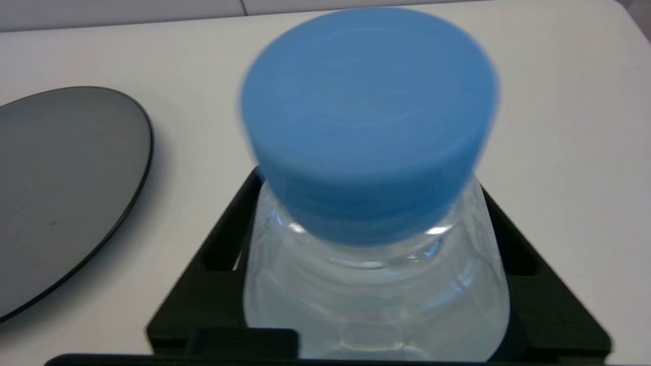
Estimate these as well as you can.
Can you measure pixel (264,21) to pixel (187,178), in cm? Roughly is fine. 23 cm
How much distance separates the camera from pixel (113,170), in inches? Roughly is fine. 10 in
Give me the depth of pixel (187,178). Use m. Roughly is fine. 0.25 m
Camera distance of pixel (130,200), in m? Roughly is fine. 0.22 m
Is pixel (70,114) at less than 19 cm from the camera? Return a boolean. false
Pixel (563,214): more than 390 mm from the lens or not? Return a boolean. false
